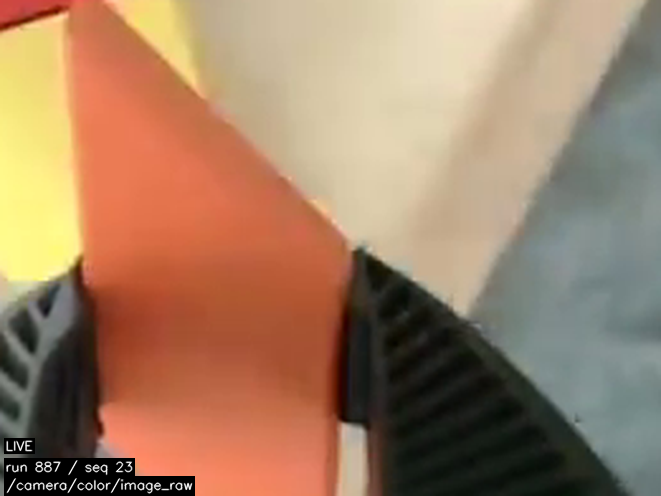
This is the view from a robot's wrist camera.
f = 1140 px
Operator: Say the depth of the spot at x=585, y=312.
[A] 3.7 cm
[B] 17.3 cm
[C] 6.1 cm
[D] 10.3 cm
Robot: [B] 17.3 cm
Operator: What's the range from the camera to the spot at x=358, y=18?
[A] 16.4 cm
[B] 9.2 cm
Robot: [A] 16.4 cm
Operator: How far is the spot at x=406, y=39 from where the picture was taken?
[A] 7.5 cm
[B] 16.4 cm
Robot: [B] 16.4 cm
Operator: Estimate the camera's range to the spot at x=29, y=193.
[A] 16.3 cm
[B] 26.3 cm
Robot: [A] 16.3 cm
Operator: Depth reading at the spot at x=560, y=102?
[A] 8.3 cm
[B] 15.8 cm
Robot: [B] 15.8 cm
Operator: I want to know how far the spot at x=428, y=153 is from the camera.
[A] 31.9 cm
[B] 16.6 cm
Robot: [B] 16.6 cm
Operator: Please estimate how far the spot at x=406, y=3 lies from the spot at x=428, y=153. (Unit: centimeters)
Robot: 2.2 cm
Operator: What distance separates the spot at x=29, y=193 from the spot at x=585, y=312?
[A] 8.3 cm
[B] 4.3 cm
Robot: [A] 8.3 cm
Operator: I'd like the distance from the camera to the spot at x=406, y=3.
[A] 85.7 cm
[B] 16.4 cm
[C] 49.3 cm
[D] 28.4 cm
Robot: [B] 16.4 cm
